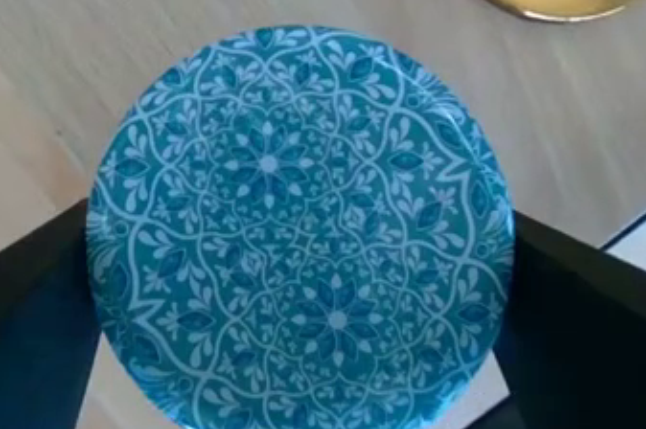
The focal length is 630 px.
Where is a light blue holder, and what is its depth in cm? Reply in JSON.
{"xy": [298, 242], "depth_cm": 8.3}
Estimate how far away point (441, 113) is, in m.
0.09
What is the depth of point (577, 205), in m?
0.15
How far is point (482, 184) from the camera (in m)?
0.09
